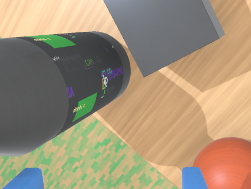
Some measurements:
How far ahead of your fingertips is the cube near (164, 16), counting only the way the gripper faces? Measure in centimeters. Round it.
Around 5 cm.
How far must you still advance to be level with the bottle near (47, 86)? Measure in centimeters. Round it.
Around 1 cm.
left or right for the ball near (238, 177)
Right.
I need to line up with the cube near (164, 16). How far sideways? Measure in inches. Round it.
1 in to the right.
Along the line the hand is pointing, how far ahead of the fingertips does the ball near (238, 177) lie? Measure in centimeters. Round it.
Around 3 cm.
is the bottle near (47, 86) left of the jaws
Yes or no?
Yes.
